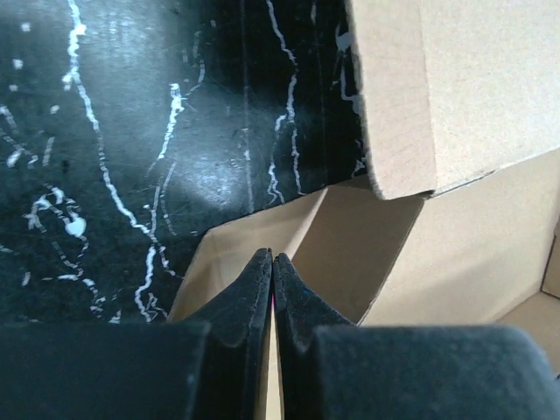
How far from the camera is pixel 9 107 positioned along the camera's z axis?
0.362 ft

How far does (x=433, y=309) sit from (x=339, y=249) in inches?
5.64

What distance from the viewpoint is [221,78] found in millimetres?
142

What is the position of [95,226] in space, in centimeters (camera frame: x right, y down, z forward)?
(-6.5, 0.6, 13.4)

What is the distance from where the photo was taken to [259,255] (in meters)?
0.136

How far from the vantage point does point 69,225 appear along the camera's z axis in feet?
0.422

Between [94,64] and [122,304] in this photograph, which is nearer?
[94,64]

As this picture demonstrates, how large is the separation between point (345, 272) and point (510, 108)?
92 mm

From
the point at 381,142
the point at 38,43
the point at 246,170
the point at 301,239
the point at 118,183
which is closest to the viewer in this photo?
the point at 381,142

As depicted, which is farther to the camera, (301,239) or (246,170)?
(301,239)

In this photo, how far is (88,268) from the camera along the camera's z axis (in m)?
0.136

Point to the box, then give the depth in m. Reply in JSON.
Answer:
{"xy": [526, 87], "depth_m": 0.151}

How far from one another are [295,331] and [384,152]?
4.6cm

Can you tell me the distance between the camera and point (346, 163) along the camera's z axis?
0.612 feet

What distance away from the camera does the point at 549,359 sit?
0.973 ft

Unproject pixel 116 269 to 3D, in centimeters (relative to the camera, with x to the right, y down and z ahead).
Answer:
(-6.2, 2.3, 14.2)

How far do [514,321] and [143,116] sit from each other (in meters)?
0.353

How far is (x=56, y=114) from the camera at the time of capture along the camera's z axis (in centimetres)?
11.7
